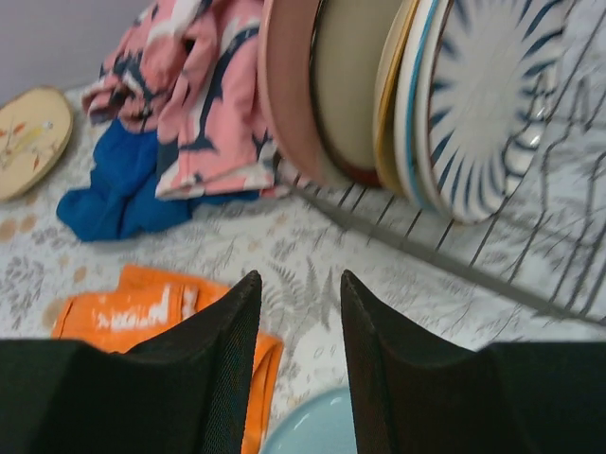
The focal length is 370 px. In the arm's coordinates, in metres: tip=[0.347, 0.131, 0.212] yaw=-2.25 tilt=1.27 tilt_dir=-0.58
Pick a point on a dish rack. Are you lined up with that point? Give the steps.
Dish rack: at (537, 254)
Going straight down, the gripper lands at: (375, 335)
Gap right in the picture ≈ 0.142 m
Gap up in the picture ≈ 0.062 m
Picture right, in the arm's axes = (cos(yaw), sin(yaw)) = (cos(-2.25), sin(-2.25)) = (-0.628, -0.778)
Picture up, in the arm's axes = (-sin(yaw), cos(yaw)) = (0.778, -0.628)
Move = gap right × picture right + gap up × picture up = 0.142 × (-0.628, -0.778) + 0.062 × (0.778, -0.628) = (-0.041, -0.149) m
Goal = tip + move = (0.347, 0.131) + (-0.041, -0.149) = (0.306, -0.018) m
Distance to move = √((-0.041)² + (-0.149)²) = 0.155 m
Lined up (within 0.02 m)? 0.155 ≥ 0.02, so no
